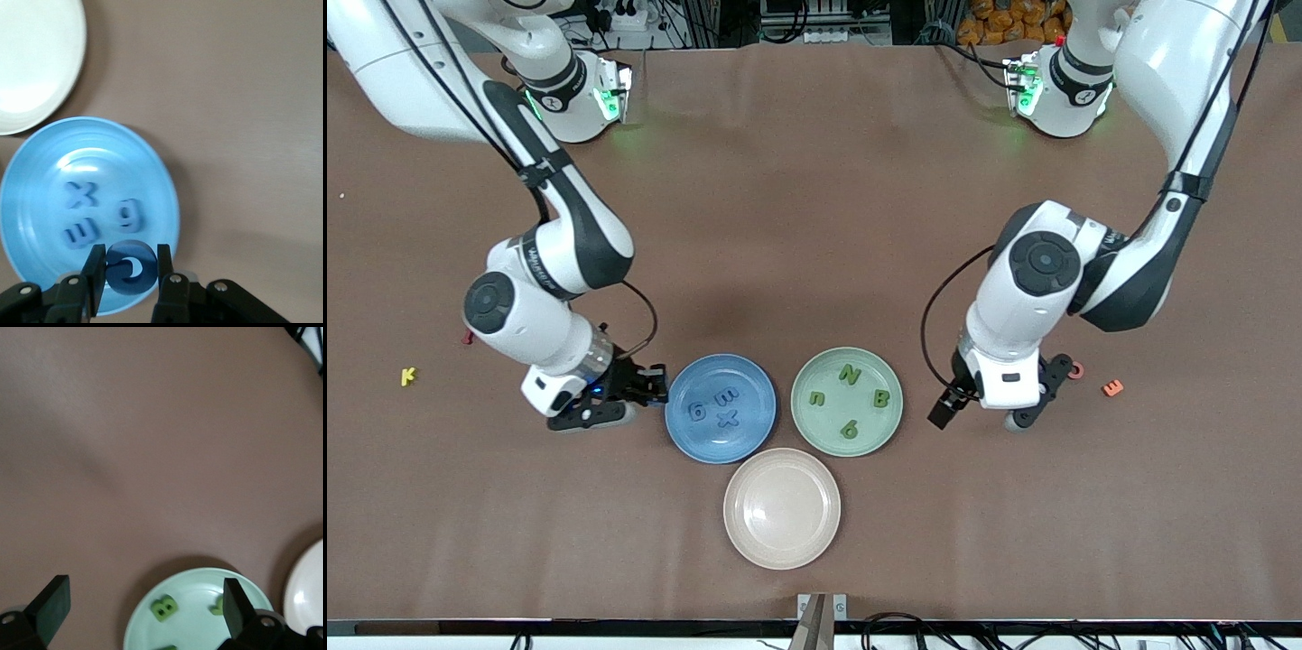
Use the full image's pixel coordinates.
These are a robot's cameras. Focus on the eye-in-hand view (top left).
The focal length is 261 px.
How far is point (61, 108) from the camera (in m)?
0.296
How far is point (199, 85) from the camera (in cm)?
25.6
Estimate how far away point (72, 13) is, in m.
0.280
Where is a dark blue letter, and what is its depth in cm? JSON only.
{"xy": [130, 269], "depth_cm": 14.6}
